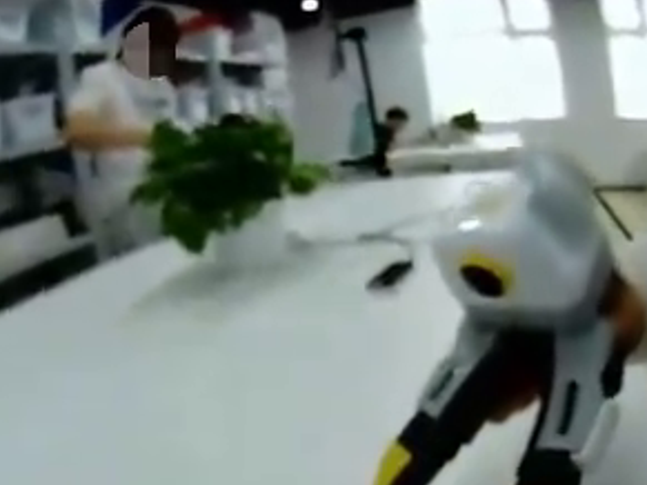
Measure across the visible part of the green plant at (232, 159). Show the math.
Physical span ≈ 27.7 cm
Endpoints: (150, 204), (287, 130)
Span in pixels = √((287 − 150)² + (204 − 130)²) = 156 px
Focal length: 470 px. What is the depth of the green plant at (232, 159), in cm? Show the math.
Distance = focal length × physical span / span in pixels = 470 × 27.7 / 156 = 83.5 cm
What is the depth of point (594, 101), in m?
3.886
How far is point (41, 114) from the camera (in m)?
1.945
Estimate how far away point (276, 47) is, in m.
4.126
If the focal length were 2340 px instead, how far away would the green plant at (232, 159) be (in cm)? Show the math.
Distance = focal length × physical span / span in pixels = 2340 × 27.7 / 156 = 415.5 cm
